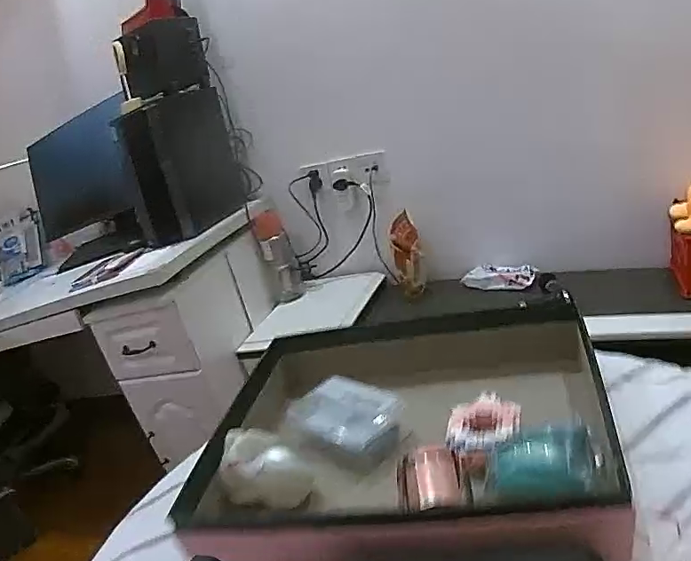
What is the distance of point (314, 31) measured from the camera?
4.525 ft

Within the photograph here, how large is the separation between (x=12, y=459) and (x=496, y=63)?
197.4 cm

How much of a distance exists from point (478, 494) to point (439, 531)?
79 mm

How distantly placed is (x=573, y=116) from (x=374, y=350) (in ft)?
3.43

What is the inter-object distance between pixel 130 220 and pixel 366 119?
80.6cm

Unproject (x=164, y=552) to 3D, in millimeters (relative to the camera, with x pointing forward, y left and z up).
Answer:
(355, 143, -189)

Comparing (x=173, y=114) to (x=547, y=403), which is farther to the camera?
(x=173, y=114)

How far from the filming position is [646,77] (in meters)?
1.15

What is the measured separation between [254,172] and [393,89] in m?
0.47

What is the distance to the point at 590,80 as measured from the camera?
3.956 ft

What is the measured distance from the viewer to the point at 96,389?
88.88 inches

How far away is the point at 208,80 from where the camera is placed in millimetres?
1452

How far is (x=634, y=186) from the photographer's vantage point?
4.134 ft

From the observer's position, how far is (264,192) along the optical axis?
1.61 meters

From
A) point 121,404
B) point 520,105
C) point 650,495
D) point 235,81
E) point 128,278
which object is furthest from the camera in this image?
point 121,404

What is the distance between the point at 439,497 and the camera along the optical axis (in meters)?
0.29

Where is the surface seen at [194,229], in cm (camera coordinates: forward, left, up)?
(135.4, 38.1, 14.0)

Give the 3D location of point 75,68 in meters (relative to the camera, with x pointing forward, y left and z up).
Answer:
(1.669, 0.970, 0.786)

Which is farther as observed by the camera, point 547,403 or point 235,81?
point 235,81

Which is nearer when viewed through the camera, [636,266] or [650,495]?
[650,495]

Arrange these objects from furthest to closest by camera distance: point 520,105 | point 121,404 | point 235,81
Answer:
point 121,404
point 235,81
point 520,105

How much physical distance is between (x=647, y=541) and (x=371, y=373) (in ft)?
0.96

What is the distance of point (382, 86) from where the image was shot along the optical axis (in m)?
1.39
